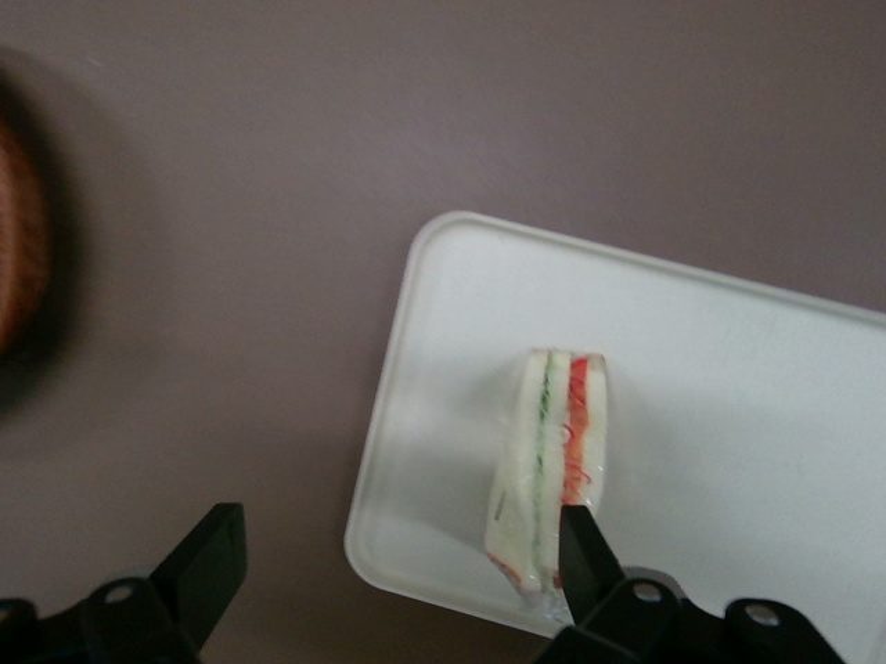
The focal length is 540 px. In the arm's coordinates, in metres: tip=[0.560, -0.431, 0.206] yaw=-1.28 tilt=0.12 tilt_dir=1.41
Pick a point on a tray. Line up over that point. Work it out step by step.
Tray: at (748, 401)
Spot straight below the gripper: (460, 383)
Offset right in the picture ≈ 0.186 m
Offset up in the picture ≈ -0.011 m
Picture right, in the arm's axes = (cos(yaw), sin(yaw)) = (cos(-1.28), sin(-1.28)) = (0.287, -0.958)
Picture up, in the arm's axes = (-sin(yaw), cos(yaw)) = (0.958, 0.287)
Move = offset right × picture right + offset up × picture up = 0.186 × (0.287, -0.958) + (-0.011) × (0.958, 0.287) = (0.043, -0.181) m
Target = tip + move = (0.560, -0.431) + (0.043, -0.181) = (0.603, -0.612) m
Length of the move = √(0.043² + (-0.181)²) = 0.186 m
Lined up to begin with (within 0.02 m)? 0.186 ≥ 0.02, so no
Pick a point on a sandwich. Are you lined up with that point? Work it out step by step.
Sandwich: at (553, 464)
Spot straight below the gripper: (460, 383)
Offset right in the picture ≈ 0.056 m
Offset up in the picture ≈ -0.035 m
Picture right, in the arm's axes = (cos(yaw), sin(yaw)) = (cos(-1.28), sin(-1.28)) = (0.287, -0.958)
Picture up, in the arm's axes = (-sin(yaw), cos(yaw)) = (0.958, 0.287)
Move = offset right × picture right + offset up × picture up = 0.056 × (0.287, -0.958) + (-0.035) × (0.958, 0.287) = (-0.017, -0.064) m
Target = tip + move = (0.560, -0.431) + (-0.017, -0.064) = (0.543, -0.495) m
Length of the move = √((-0.017)² + (-0.064)²) = 0.066 m
Lined up (within 0.02 m)? 0.066 ≥ 0.02, so no
